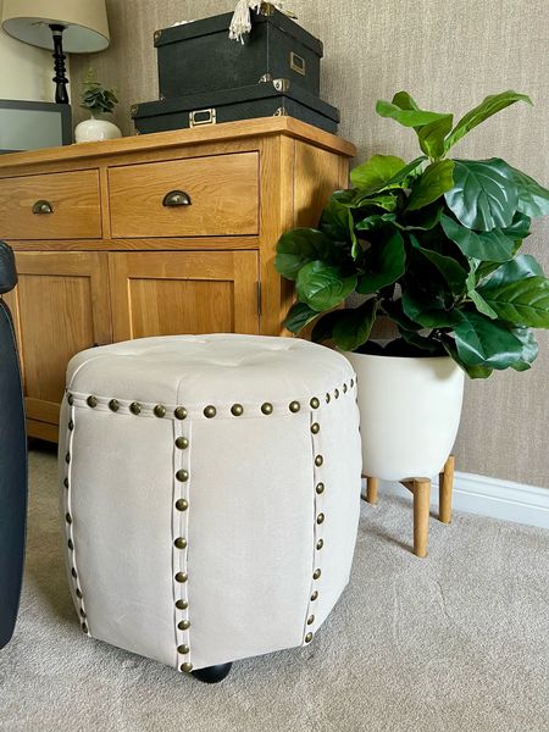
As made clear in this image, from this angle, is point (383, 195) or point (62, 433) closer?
point (62, 433)

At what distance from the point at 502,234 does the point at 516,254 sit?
11.0 inches

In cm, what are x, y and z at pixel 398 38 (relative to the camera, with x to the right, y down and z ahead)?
(32, -85, 147)

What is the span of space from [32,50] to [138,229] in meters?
1.19

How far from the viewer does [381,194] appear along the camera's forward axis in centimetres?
116

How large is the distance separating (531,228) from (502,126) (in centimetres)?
26

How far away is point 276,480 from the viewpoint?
777 millimetres

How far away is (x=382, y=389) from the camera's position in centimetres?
120

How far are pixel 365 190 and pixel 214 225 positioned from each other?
0.39m

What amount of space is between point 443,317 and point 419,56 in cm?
78

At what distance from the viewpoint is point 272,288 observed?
1295mm

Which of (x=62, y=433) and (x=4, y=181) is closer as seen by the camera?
(x=62, y=433)

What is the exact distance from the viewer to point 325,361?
916 mm

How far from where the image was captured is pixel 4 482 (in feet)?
2.63

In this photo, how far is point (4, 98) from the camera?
207 centimetres

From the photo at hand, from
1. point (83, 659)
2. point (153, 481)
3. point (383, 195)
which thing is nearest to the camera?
point (153, 481)

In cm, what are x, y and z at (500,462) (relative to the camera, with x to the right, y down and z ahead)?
(60, 26, 148)

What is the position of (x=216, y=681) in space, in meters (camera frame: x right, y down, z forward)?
(-0.09, 0.48, 0.86)

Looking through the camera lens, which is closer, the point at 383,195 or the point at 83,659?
the point at 83,659

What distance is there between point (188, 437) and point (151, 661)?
427 millimetres

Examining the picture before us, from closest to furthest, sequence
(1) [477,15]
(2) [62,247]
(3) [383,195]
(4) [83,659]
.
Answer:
(4) [83,659]
(3) [383,195]
(1) [477,15]
(2) [62,247]

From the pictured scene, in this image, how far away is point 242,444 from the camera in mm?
762

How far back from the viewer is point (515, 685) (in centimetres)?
87
